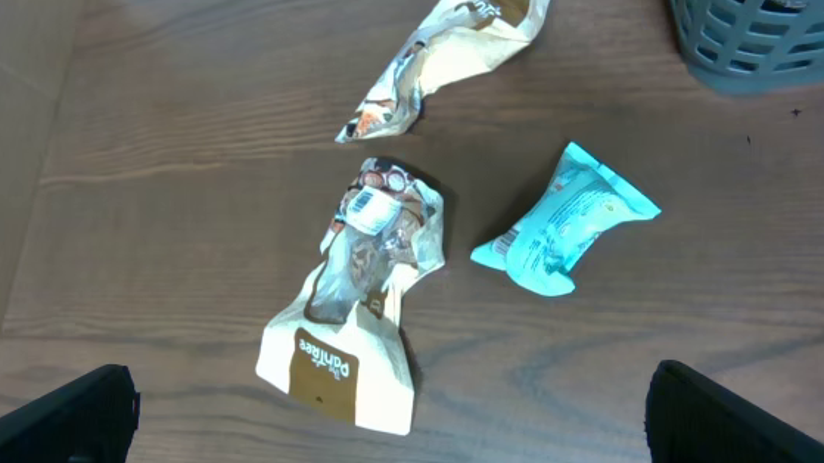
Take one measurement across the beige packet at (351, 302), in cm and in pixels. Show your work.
Physical span ≈ 22.3 cm
Edges: (329, 415), (381, 159)
Span in the image = sqrt((381 - 329)^2 + (415 - 159)^2) = 261 px
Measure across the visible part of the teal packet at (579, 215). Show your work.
Physical span ≈ 11.4 cm
Edges: (519, 284), (616, 175)
Span in the image = sqrt((616 - 519)^2 + (284 - 175)^2) = 146 px
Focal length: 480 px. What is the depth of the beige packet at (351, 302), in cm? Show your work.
Distance from the camera = focal length * physical span / span in the image = 480 * 22.3 / 261 = 41.0 cm
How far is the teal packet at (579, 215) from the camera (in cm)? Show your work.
Distance from the camera = focal length * physical span / span in the image = 480 * 11.4 / 146 = 37.5 cm
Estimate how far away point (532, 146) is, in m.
0.42
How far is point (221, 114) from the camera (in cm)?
55.0
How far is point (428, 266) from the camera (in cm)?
39.0
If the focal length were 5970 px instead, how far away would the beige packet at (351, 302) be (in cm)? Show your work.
Distance from the camera = focal length * physical span / span in the image = 5970 * 22.3 / 261 = 510.1 cm
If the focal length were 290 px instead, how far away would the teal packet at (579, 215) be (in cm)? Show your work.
Distance from the camera = focal length * physical span / span in the image = 290 * 11.4 / 146 = 22.6 cm
